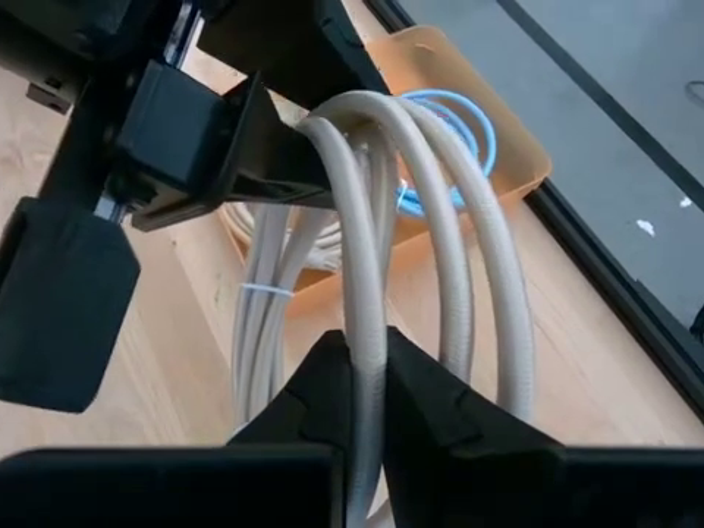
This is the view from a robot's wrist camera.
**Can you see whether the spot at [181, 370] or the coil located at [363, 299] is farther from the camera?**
The spot at [181, 370].

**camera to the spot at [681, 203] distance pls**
147.8 cm.

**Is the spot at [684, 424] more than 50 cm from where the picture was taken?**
No.

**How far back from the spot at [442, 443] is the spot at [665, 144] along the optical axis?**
150.8 cm.

